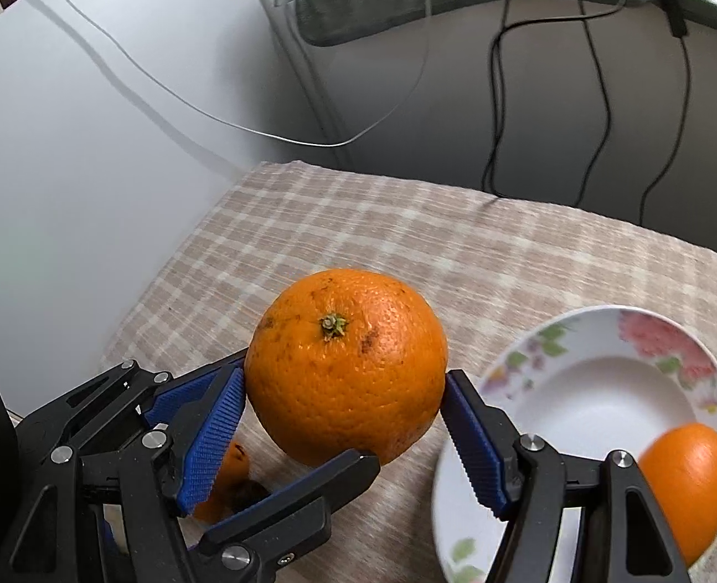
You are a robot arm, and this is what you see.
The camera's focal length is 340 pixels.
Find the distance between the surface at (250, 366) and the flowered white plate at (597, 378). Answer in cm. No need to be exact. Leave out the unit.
17

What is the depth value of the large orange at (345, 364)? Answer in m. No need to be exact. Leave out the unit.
0.09

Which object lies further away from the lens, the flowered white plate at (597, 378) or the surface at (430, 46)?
surface at (430, 46)

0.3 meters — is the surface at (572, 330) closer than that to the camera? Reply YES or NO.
YES.

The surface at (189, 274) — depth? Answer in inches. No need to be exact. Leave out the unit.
13

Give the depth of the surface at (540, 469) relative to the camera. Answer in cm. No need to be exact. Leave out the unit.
6

